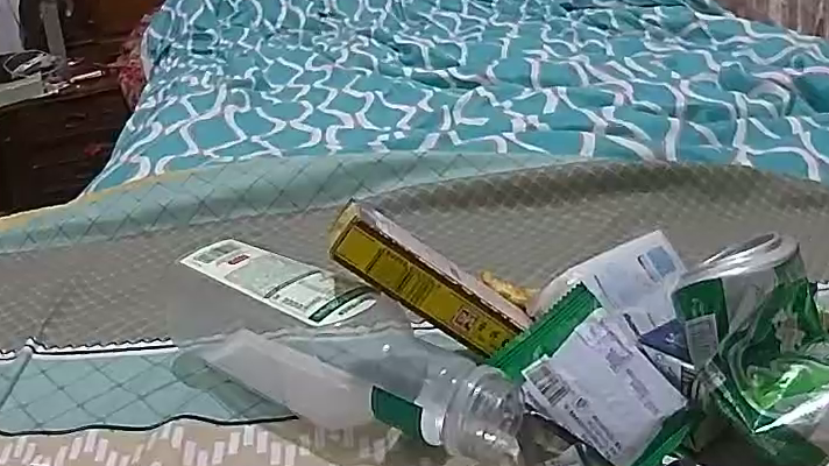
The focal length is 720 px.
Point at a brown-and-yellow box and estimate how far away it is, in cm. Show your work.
Position in the image: (373, 247)
Endpoints: (336, 223), (513, 337)
Apparent span = √((513 − 336)² + (337 − 223)²) = 211 px
Real span ≈ 10.2 cm
Depth = focal length × real span ÷ apparent span = 720 × 10.2 ÷ 211 = 34.8 cm
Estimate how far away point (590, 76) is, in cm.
108.2
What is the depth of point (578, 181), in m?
0.612
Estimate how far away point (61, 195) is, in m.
1.922
